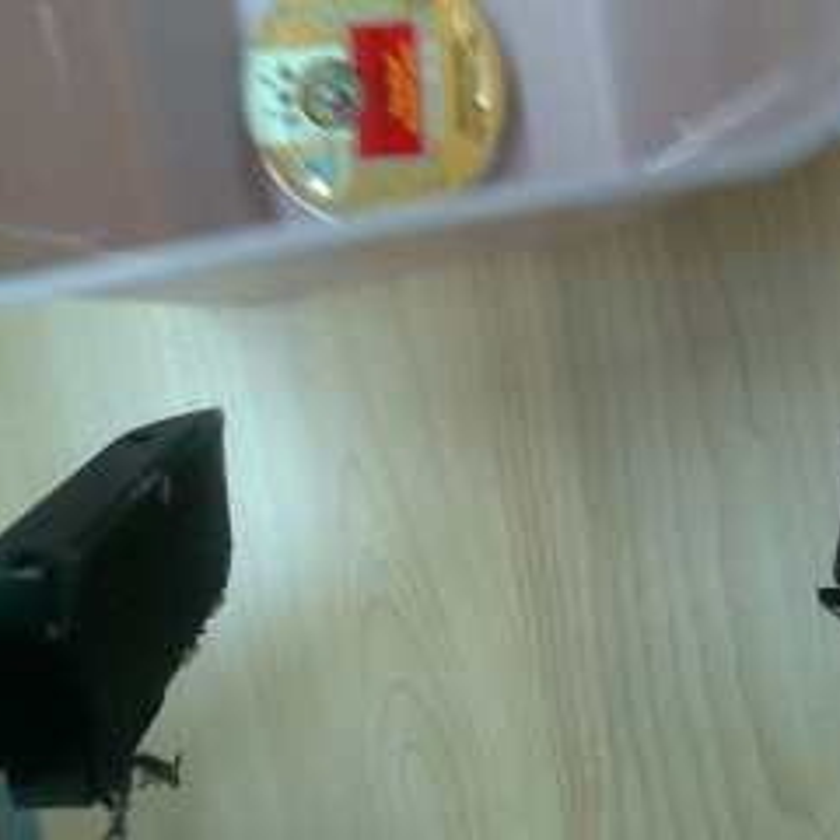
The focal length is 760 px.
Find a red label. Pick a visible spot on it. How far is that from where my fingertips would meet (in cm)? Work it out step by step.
Where the fingertips would meet: at (517, 463), depth ~ 11.2 cm
Red label: at (376, 103), depth ~ 21.0 cm
Ahead = object depth - fingertip depth = 21.0 - 11.2 = 9.8 cm
Right of the fingertips ~ -3.1 cm
Down from the fingertips ~ -9.4 cm
Total distance = sqrt(ahead**2 + right**2 + down**2) = sqrt(9.8**2 + (-3.1)**2 + (-9.4)**2) = 13.9 cm
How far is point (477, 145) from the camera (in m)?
0.212
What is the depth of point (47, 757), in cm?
6.6
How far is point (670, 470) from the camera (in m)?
0.243
